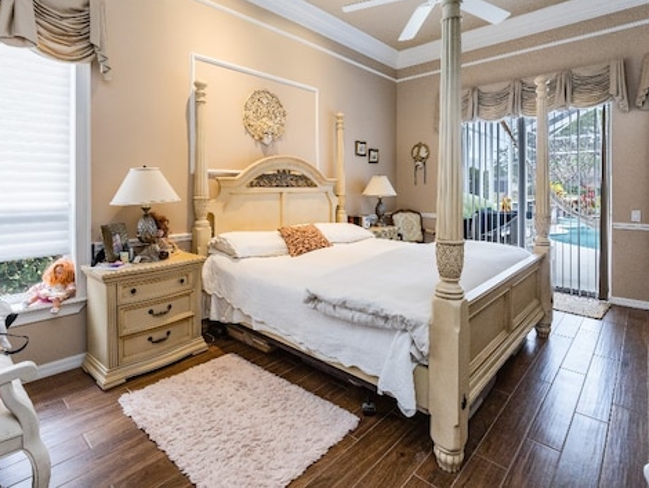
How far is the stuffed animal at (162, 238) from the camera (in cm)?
271.1
